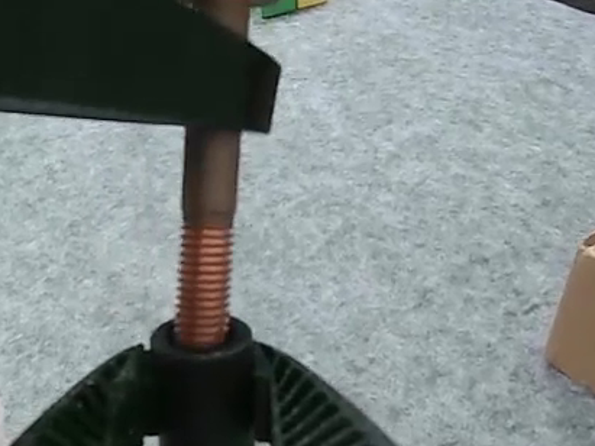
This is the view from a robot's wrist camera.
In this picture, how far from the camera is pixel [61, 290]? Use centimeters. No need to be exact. 31 centimeters
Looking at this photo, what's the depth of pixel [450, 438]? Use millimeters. 245 millimeters
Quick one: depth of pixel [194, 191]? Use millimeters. 122 millimeters
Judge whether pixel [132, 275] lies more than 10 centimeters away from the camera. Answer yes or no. yes
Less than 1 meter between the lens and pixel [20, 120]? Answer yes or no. yes
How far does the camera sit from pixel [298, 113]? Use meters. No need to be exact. 0.41 meters
